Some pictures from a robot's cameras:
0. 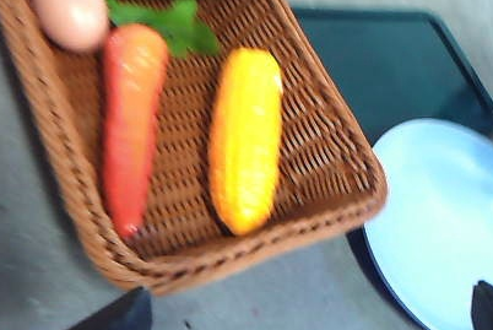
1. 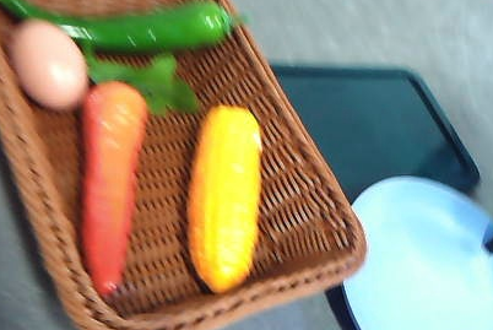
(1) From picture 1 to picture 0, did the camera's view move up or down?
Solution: down
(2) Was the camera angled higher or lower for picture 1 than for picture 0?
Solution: higher
